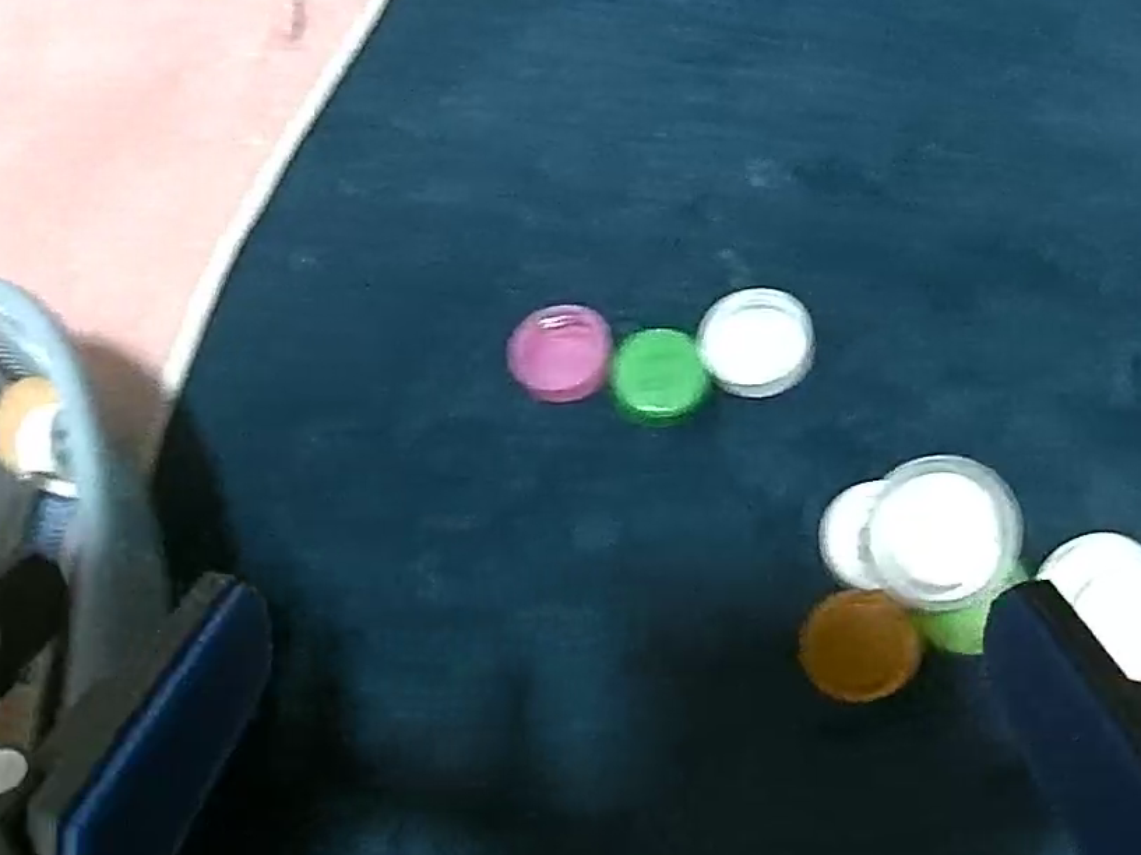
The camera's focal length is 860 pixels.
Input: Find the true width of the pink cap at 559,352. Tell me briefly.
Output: From the image, the width of the pink cap at 559,352 is estimated at 1.3 inches.
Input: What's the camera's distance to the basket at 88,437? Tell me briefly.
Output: The z-distance from the camera to the basket at 88,437 is 8.0 inches.
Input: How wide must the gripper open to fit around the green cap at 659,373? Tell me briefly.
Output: Side to side, the width of the green cap at 659,373 is about 1.1 inches.
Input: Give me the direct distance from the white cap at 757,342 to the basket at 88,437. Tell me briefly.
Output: As the crow flies, the white cap at 757,342 to the basket at 88,437 is 7.5 inches.
